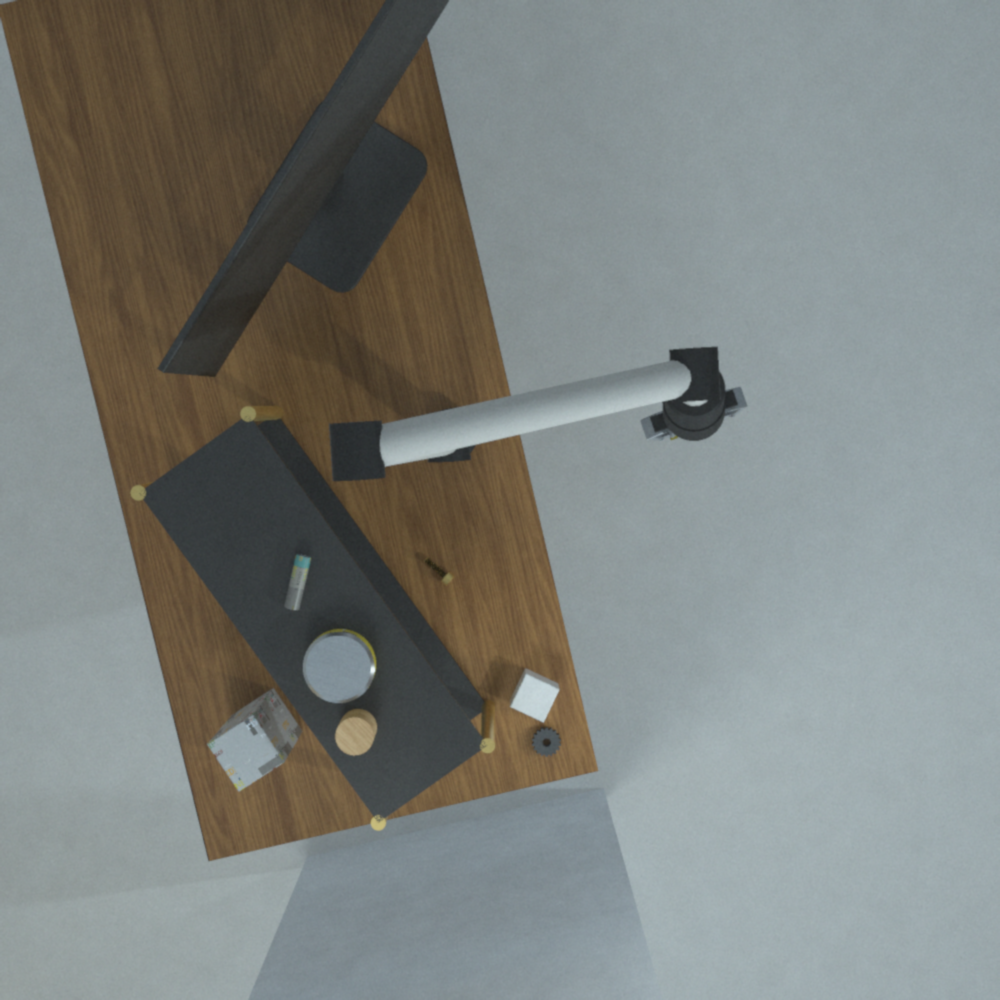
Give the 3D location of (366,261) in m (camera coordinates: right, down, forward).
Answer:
(-0.178, -0.319, 2.335)

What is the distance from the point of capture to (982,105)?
125.50 inches

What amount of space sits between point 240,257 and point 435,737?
62.0 centimetres

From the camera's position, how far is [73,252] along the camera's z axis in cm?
234.3

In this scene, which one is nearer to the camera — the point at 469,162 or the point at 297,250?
the point at 297,250

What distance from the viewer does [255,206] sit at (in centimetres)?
233.2

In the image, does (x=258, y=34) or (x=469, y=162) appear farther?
(x=469, y=162)

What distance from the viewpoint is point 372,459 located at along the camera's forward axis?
1763 mm

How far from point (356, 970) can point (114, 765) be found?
0.93 m

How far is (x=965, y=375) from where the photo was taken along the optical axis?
321.5 centimetres

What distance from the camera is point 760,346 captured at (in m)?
3.21

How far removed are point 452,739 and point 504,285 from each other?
50.89 inches

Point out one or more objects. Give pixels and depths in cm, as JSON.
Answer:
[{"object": "box", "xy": [255, 739], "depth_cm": 217.7}, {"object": "monitor", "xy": [323, 185], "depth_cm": 215.0}]

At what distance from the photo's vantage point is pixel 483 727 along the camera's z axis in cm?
218.7

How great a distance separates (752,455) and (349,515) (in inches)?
43.33

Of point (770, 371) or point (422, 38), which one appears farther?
point (770, 371)

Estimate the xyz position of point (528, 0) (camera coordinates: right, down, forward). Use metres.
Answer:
(0.052, -0.907, 3.175)

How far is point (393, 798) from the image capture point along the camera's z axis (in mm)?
2112
